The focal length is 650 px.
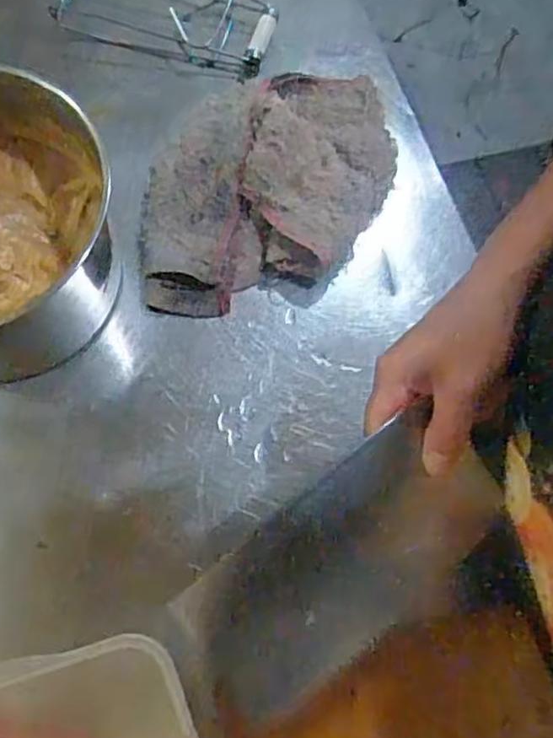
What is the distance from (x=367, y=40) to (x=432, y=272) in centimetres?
24.6

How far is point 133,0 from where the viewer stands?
0.58m

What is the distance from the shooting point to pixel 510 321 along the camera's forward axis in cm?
35.1

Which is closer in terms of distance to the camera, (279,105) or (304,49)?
(279,105)

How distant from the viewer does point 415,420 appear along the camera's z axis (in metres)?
0.37

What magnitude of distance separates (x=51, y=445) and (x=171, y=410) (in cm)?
9.0

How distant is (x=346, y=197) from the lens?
0.50 meters

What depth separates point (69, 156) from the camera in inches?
17.91

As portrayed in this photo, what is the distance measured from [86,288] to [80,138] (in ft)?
0.35

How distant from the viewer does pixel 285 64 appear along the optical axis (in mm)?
555

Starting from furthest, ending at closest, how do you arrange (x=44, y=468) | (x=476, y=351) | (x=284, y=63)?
(x=284, y=63) > (x=44, y=468) > (x=476, y=351)

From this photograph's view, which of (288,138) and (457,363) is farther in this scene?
(288,138)

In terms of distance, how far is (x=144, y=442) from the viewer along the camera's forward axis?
0.46 m

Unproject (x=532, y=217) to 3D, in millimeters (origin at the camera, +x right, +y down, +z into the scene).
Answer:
(136, -82, 365)

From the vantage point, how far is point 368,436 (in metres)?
0.37

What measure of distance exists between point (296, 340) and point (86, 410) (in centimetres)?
16.5

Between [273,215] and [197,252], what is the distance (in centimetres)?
6.4

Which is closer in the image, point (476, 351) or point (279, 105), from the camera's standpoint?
point (476, 351)

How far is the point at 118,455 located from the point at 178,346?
0.09m

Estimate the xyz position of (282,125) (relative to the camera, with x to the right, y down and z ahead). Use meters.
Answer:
(0.004, -0.184, 0.487)

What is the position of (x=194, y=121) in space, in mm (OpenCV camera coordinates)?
(-67, -200, 511)

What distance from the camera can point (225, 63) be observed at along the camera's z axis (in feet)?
1.87

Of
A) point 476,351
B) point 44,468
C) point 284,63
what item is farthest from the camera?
point 284,63
